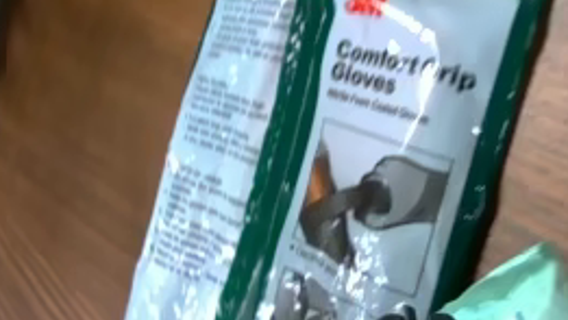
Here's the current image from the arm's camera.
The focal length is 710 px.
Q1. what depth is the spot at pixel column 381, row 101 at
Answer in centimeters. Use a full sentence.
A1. The camera is separated from the spot at pixel column 381, row 101 by 20 cm.

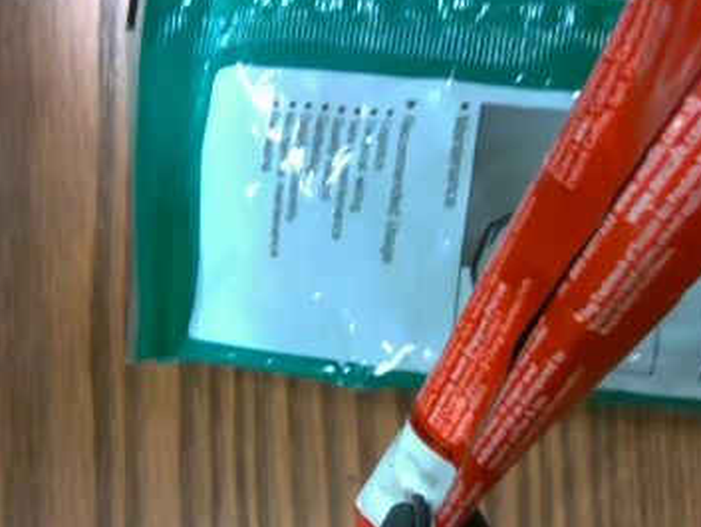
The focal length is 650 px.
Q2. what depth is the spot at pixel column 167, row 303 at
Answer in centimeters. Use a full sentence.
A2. The camera is separated from the spot at pixel column 167, row 303 by 15 cm.

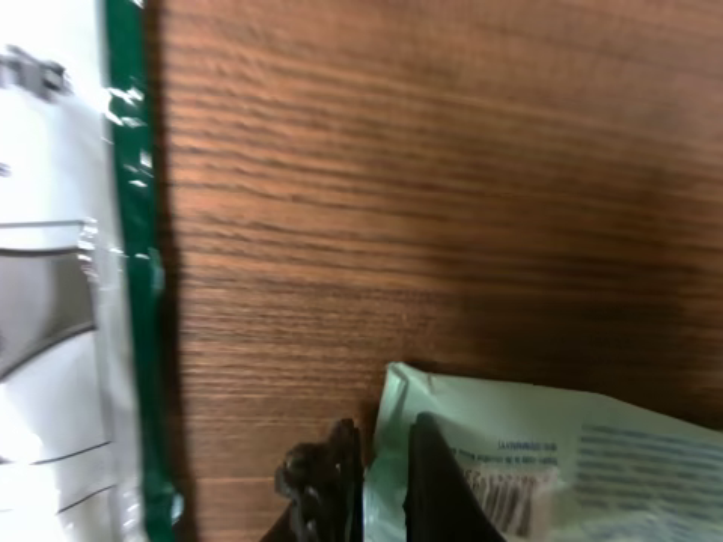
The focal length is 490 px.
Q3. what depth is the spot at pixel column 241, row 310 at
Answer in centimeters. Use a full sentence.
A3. The camera is separated from the spot at pixel column 241, row 310 by 10 cm.

